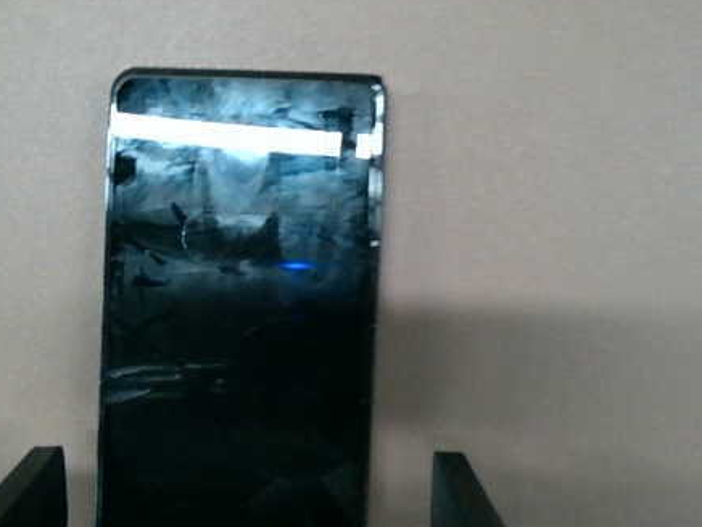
<question>Checking: how far is point 260,385 from my camera right now? Reply in plain English.</question>
<answer>The z-distance from the camera to point 260,385 is 161mm.</answer>
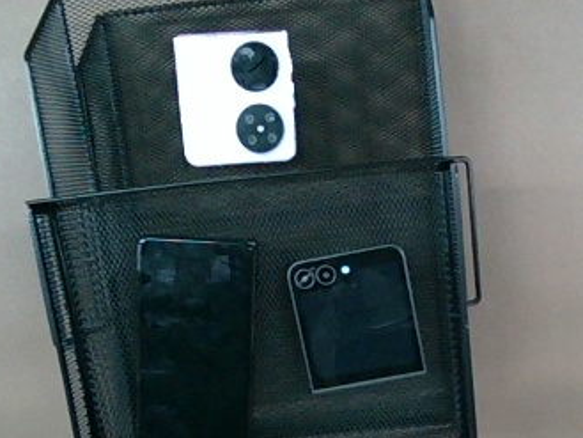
<question>Checking: how far is point 277,327 from my camera right now? Reply in plain English.</question>
<answer>The z-distance from the camera to point 277,327 is 556mm.</answer>
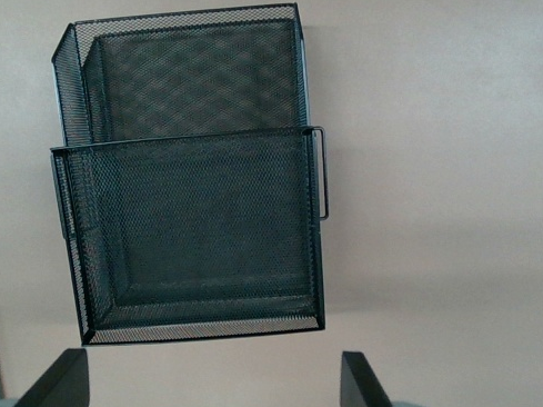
<question>Checking: how far is point 141,225 from my camera right now? Reply in plain English.</question>
<answer>The z-distance from the camera to point 141,225 is 551mm.</answer>
